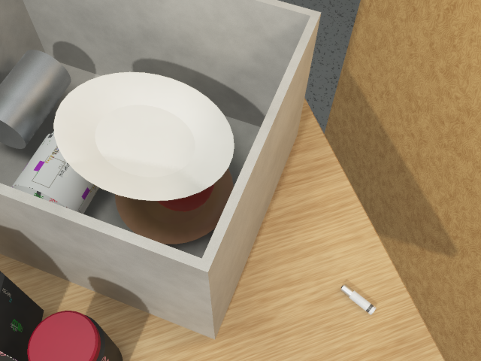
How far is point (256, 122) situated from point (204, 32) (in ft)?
0.518

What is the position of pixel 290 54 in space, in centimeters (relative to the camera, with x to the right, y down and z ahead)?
(5.6, -14.2, 59.1)

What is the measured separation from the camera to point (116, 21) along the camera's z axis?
655 millimetres

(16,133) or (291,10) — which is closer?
(291,10)

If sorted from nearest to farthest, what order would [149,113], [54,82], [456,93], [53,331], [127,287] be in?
1. [53,331]
2. [127,287]
3. [149,113]
4. [54,82]
5. [456,93]

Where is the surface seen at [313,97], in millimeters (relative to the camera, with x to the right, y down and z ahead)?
(241, -274, 1723)

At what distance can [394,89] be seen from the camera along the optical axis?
1010 mm

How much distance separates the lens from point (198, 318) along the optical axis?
0.532 metres

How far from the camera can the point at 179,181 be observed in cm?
52.8

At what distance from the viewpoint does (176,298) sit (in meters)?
0.496

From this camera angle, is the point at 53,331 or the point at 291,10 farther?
the point at 291,10

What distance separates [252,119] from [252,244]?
0.184 metres

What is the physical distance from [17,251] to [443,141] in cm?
69.6

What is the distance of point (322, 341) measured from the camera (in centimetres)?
58.9

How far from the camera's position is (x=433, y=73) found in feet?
2.869

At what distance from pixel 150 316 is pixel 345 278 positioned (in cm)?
23.3

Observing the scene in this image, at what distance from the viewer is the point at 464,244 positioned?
0.936 metres

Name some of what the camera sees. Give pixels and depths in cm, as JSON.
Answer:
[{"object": "battery", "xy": [358, 298], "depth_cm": 60.3}]
